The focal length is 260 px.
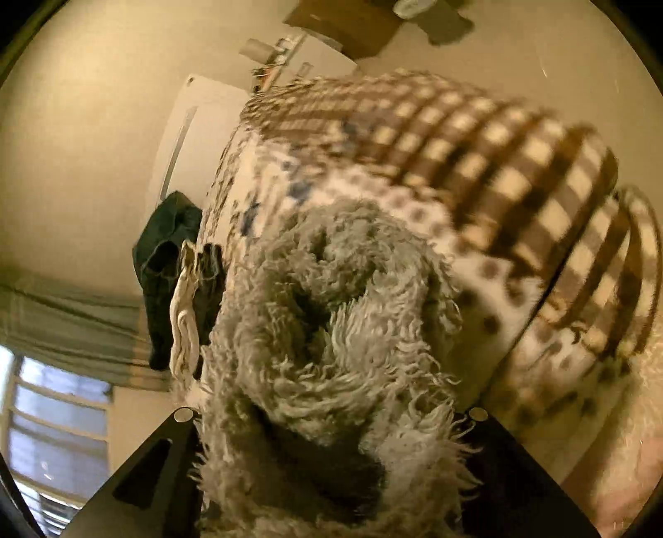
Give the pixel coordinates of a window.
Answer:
(49, 422)

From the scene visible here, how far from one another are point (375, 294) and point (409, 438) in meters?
0.040

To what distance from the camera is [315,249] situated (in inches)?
3.09

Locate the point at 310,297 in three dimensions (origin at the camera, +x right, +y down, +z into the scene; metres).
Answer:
(-0.006, 0.005, 0.075)

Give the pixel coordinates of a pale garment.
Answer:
(184, 327)

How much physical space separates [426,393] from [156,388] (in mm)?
1860

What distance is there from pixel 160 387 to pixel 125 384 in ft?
0.864

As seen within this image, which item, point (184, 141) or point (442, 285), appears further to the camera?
point (184, 141)

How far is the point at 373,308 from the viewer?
0.068m

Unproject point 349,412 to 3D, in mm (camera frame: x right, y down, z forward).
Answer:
(5, 31, 54)

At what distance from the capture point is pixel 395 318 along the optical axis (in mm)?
63

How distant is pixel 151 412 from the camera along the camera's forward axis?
1.212 metres

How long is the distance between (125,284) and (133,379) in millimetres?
734

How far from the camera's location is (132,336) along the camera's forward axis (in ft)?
4.690

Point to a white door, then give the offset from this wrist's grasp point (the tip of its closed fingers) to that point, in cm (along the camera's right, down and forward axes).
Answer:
(194,124), offset (-76.6, -92.3, 96.1)

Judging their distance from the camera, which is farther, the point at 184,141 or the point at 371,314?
the point at 184,141

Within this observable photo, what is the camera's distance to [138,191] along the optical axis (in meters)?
1.174

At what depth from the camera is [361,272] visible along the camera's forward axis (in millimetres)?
74

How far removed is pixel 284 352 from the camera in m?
0.064

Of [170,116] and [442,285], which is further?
[170,116]
